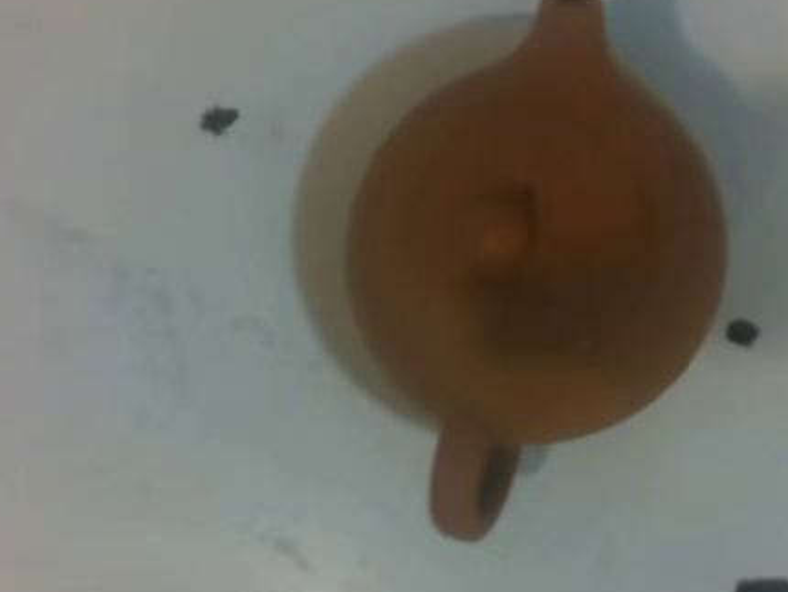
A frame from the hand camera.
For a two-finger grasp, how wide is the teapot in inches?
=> about 3.3 inches
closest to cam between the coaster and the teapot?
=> the teapot
